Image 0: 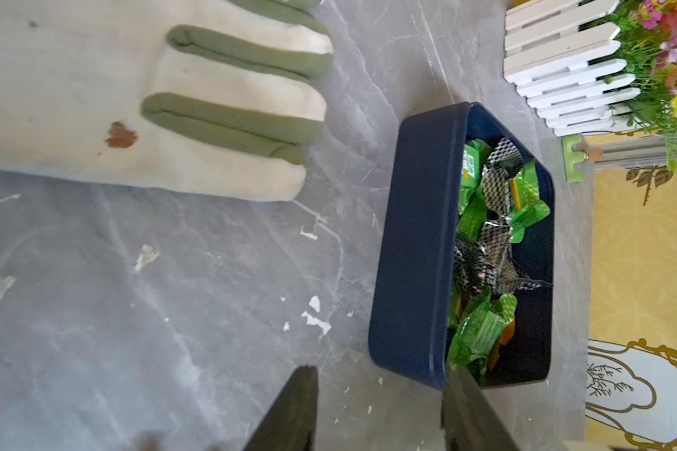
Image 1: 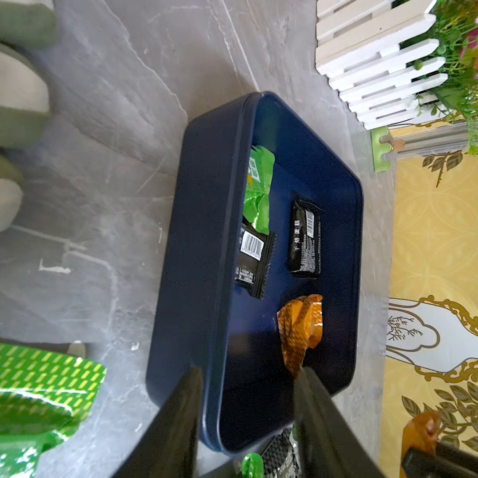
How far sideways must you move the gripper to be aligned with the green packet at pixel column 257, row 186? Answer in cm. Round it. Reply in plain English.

The lateral move that lines the hand up with the green packet at pixel column 257, row 186 is 1 cm to the right.

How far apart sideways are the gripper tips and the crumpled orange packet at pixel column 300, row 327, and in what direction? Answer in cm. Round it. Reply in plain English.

The left/right gap between the gripper fingers and the crumpled orange packet at pixel column 300, row 327 measures 5 cm to the right.

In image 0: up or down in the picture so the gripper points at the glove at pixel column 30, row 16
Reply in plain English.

In the gripper's camera frame, the direction toward the glove at pixel column 30, row 16 is up.

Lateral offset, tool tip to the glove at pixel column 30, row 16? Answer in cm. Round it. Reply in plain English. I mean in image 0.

Measured left/right from the fingertips, the glove at pixel column 30, row 16 sits 12 cm to the left.

